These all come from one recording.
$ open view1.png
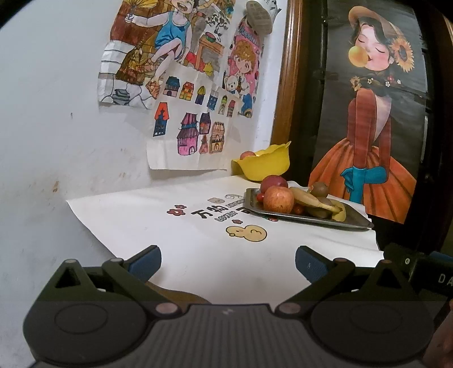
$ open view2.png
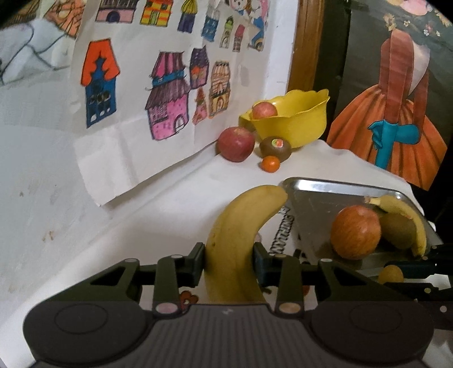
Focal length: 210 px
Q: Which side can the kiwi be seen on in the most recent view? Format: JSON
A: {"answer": "right"}
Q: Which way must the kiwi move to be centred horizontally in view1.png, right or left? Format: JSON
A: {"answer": "left"}
